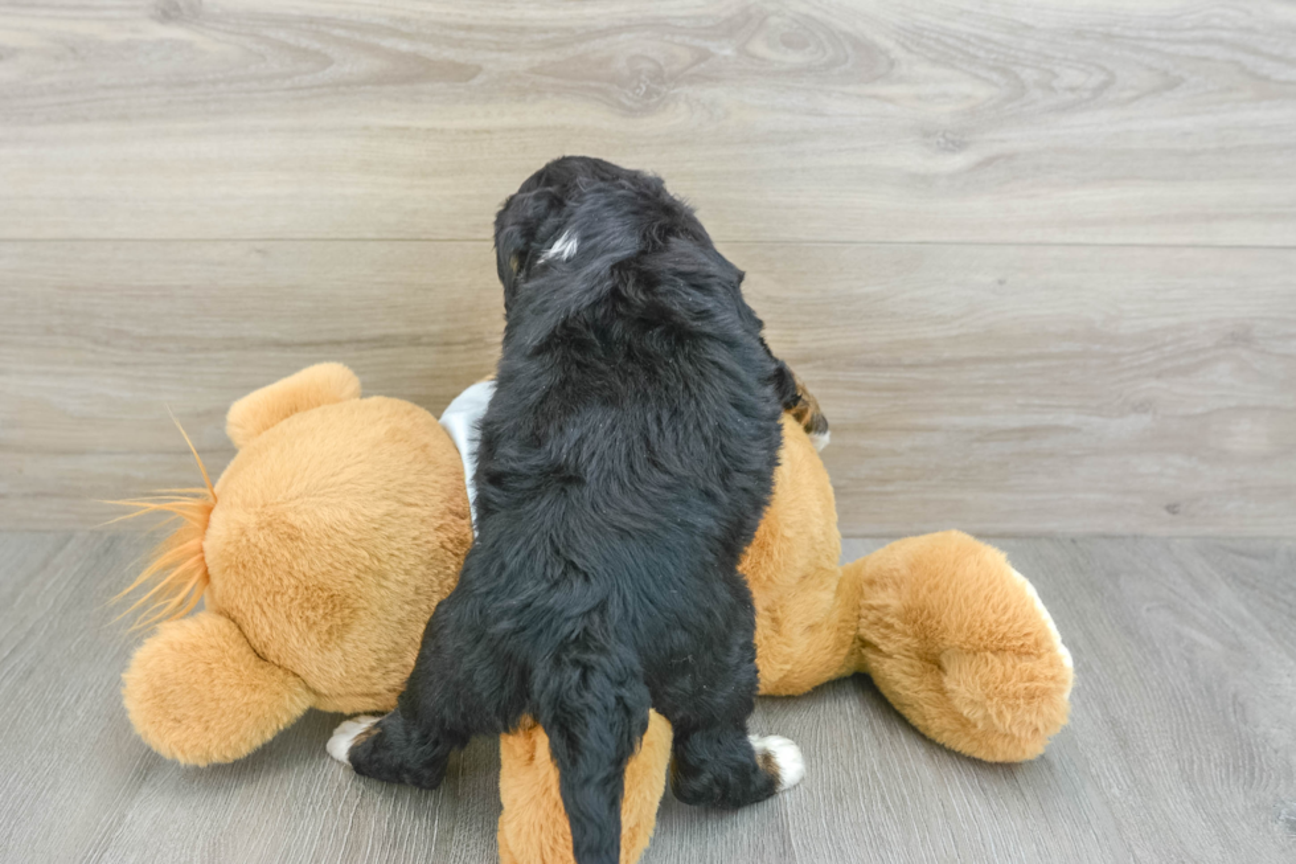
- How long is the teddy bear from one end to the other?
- 50.0 cm.
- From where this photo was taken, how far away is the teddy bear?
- 58.3 cm.
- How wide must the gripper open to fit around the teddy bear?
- 25.5 cm.
